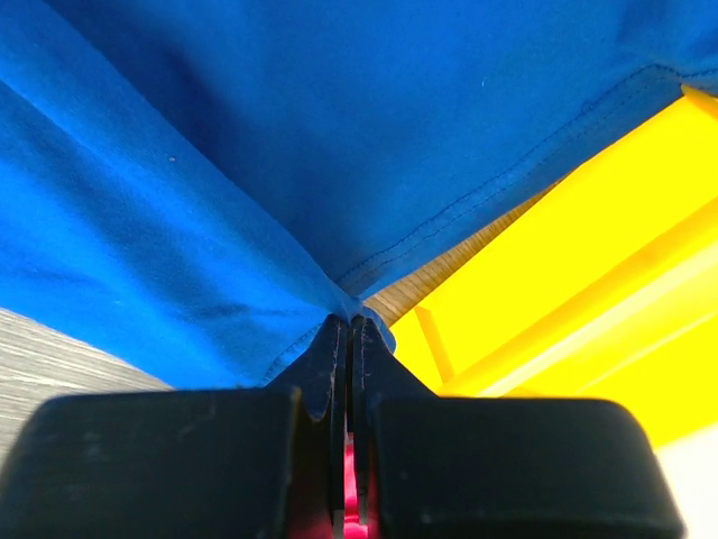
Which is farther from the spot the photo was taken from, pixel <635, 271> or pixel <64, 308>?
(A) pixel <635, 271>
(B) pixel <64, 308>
B
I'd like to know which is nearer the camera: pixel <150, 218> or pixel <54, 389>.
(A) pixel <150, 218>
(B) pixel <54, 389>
A
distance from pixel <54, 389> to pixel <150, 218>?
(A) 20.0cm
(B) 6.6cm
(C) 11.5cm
C
